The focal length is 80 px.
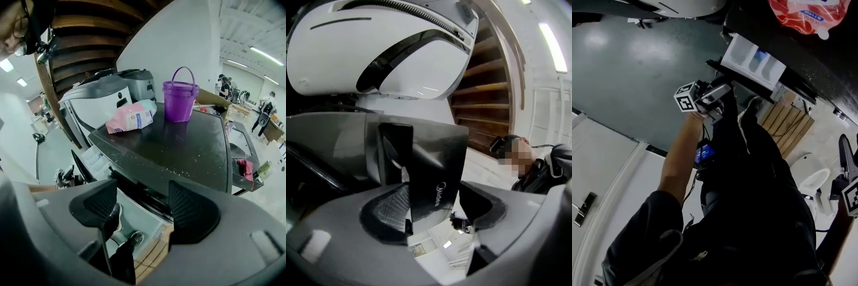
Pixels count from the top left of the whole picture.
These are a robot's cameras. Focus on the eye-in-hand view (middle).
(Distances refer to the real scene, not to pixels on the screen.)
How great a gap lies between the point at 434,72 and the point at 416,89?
105 millimetres

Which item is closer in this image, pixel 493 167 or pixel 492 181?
pixel 493 167

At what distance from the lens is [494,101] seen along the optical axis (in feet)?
2.95

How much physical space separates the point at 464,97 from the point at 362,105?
5.848ft

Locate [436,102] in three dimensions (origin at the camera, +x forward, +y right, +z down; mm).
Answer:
(1591, 134, -817)

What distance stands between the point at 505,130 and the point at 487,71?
2.969ft

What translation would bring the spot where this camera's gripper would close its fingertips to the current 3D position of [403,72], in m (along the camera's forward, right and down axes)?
(0.139, -0.110, -0.310)

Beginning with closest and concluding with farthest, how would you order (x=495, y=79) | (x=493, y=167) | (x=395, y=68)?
(x=395, y=68) < (x=495, y=79) < (x=493, y=167)

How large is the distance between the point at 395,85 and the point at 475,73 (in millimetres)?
1303

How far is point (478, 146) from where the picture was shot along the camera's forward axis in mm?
1782

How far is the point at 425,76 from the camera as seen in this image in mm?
289

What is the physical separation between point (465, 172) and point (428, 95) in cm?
235.1

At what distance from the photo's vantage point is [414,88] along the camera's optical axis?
327 mm

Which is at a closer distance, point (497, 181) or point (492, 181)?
point (497, 181)

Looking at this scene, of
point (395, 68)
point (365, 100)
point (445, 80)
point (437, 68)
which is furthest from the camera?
point (365, 100)

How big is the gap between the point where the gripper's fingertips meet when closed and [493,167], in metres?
1.73

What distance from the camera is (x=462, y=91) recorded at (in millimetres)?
1264

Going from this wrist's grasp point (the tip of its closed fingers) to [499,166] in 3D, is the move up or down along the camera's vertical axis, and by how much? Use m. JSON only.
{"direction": "down", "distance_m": 0.378}

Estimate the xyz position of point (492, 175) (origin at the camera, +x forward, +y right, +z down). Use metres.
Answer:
(1.303, 1.215, 0.633)

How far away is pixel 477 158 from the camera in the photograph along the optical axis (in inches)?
64.14

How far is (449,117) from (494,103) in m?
1.02

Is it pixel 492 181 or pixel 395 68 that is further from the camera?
pixel 492 181

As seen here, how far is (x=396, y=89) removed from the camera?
316 millimetres

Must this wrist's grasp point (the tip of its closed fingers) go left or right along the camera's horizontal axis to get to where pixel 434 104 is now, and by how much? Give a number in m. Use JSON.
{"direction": "right", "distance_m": 0.098}

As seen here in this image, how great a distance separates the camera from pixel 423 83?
12.42 inches

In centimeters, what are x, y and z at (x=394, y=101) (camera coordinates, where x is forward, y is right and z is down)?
(130.8, -59.1, -69.8)

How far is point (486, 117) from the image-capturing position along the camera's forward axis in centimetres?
117.1
